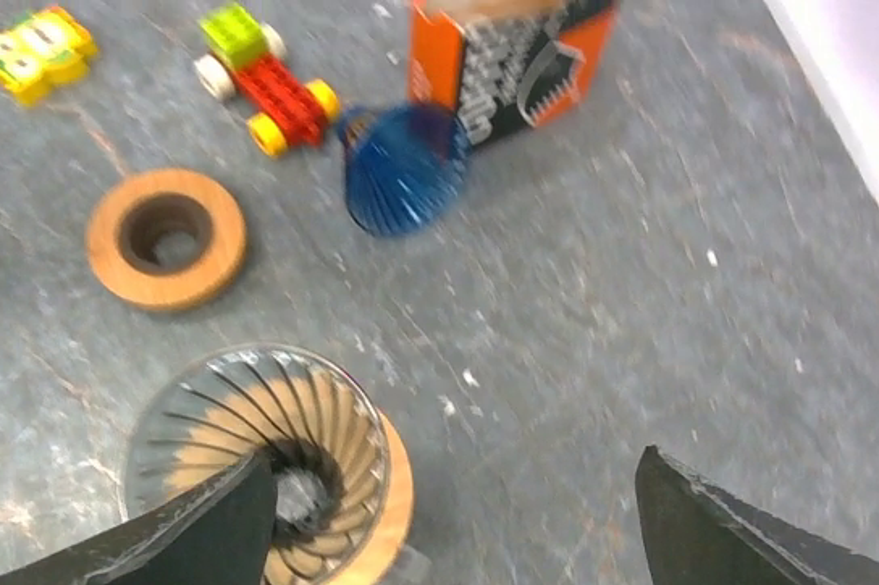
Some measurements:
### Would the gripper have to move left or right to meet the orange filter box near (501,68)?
Right

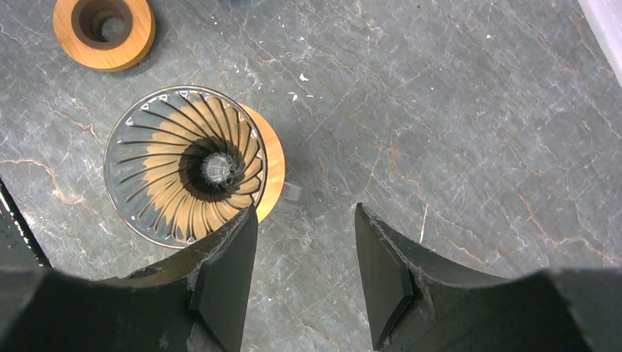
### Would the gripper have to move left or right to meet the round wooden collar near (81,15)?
Left

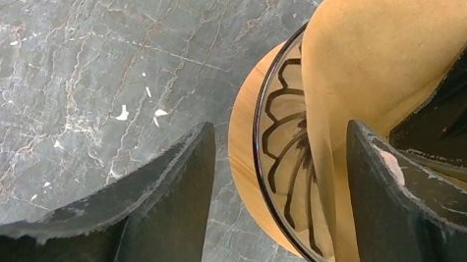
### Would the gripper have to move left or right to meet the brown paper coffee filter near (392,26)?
Right

